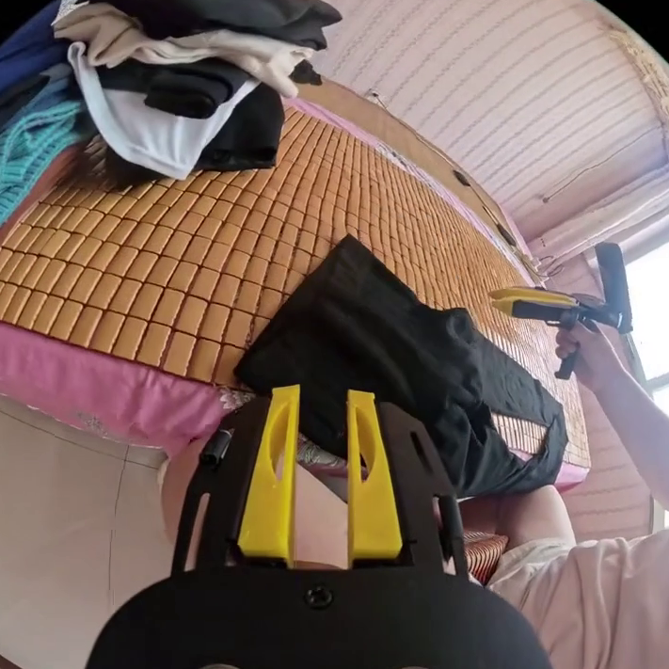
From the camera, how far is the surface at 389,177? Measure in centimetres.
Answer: approximately 72.9 centimetres
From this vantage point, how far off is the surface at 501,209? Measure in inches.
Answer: approximately 73.1 inches
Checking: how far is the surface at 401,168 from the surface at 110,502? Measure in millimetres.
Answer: approximately 1372 millimetres
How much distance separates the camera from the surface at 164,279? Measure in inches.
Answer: approximately 10.0 inches
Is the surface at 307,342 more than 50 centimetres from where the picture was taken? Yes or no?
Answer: no
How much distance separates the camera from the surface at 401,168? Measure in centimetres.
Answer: approximately 85.1 centimetres
